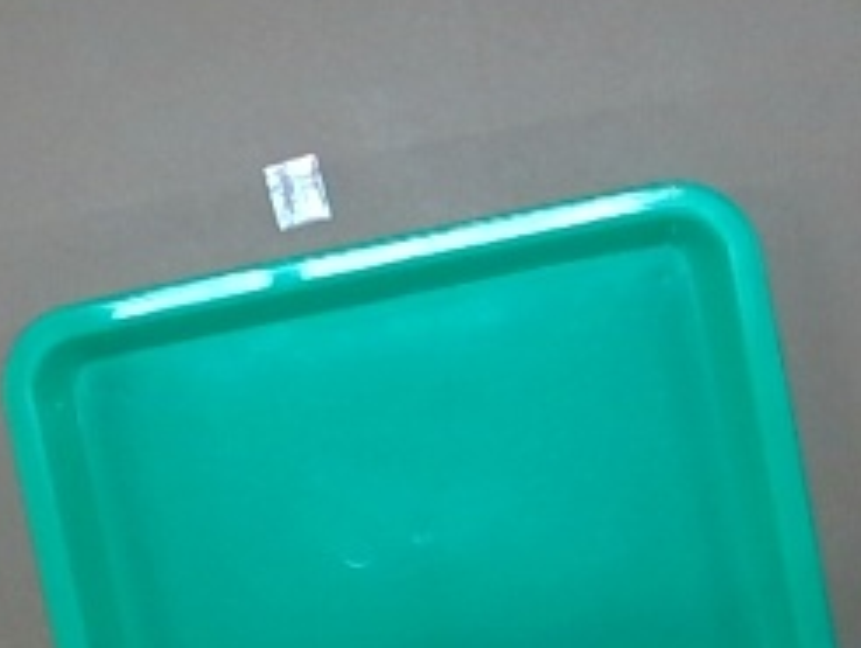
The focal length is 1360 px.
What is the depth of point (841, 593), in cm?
61.5
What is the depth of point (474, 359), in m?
0.610
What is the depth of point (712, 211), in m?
0.576
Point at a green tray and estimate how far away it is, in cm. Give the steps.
Position in the image: (428, 551)
Endpoints: (49, 619), (800, 465)
Size in the image = √((800 − 49)² + (619 − 465)²) = 767 px
True size ≈ 33.3 cm
Distance from the camera = focal length × true size / size in the image = 1360 × 33.3 / 767 = 59.0 cm
